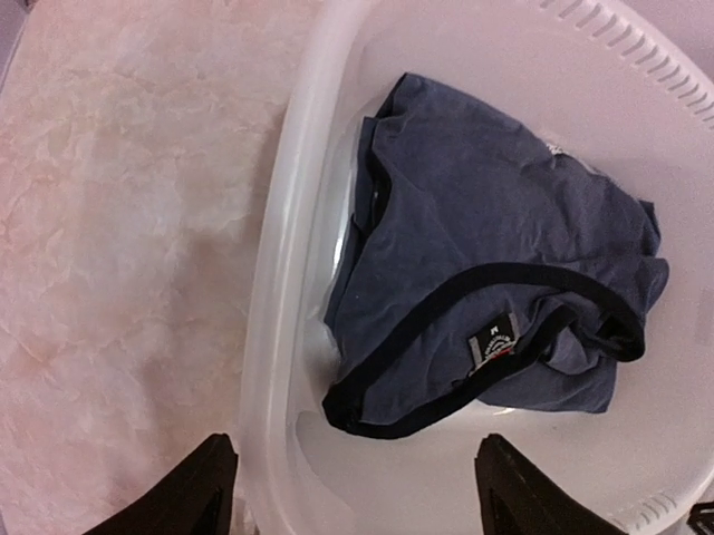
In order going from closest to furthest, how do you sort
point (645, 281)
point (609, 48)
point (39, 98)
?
point (609, 48)
point (39, 98)
point (645, 281)

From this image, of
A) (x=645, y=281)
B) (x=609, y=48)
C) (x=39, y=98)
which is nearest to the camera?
(x=609, y=48)

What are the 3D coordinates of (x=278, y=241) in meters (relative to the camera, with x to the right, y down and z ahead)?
(-0.021, -0.005, 0.102)

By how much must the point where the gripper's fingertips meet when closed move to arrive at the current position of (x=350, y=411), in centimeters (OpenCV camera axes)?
(-0.2, 4.3, 13.6)

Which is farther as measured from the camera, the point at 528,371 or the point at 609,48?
the point at 528,371

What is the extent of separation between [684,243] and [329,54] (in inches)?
13.08

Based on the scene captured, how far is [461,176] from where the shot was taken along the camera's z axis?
240 mm

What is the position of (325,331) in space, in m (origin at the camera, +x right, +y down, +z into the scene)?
(-0.019, 0.046, 0.249)

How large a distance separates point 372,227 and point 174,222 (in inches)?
5.00

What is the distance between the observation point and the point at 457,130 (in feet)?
0.770

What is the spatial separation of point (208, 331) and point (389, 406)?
12.8 cm

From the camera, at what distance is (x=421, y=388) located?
237mm

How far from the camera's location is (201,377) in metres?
0.230

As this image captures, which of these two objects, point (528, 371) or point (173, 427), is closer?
point (173, 427)

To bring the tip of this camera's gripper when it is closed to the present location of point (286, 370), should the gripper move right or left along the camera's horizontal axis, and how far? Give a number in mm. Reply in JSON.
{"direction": "left", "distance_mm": 19}

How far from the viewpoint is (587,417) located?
0.280 meters

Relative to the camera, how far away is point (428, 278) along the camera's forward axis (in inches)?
9.41

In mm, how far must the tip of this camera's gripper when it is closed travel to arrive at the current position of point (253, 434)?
30

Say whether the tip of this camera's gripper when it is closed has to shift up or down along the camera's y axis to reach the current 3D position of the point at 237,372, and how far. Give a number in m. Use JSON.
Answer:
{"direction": "down", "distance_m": 0.021}

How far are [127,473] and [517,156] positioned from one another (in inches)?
14.51

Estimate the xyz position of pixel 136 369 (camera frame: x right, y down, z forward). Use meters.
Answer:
(-0.146, 0.073, 0.220)

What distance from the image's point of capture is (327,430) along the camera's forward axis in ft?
0.814

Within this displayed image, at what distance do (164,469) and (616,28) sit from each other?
38.8 cm

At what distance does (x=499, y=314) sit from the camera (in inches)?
9.77

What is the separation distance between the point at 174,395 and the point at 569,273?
0.299m

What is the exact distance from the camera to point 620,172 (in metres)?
0.264

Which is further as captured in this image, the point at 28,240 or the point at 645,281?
the point at 645,281
